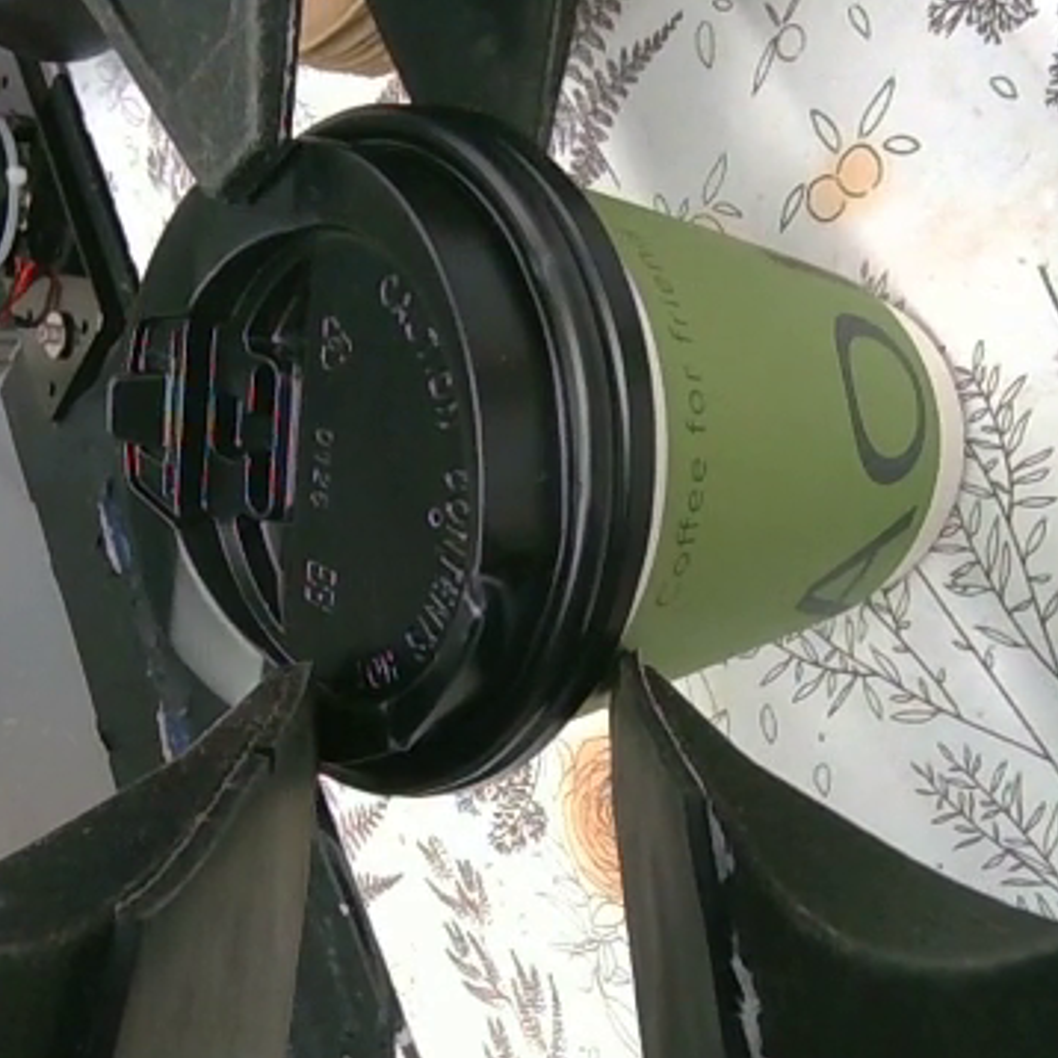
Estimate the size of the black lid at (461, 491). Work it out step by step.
Real size: about 7.2 cm
Edges: (255, 196), (596, 683)
Size in the image = sqrt((596 - 255)^2 + (683 - 196)^2) = 595 px
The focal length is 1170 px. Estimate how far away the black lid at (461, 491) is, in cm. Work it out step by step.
Depth = focal length * real size / size in the image = 1170 * 7.2 / 595 = 14.2 cm
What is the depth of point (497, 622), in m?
0.125
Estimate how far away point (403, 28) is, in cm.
18.3
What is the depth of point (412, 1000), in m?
0.325
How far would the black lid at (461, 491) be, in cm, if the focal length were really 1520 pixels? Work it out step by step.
Depth = focal length * real size / size in the image = 1520 * 7.2 / 595 = 18.4 cm
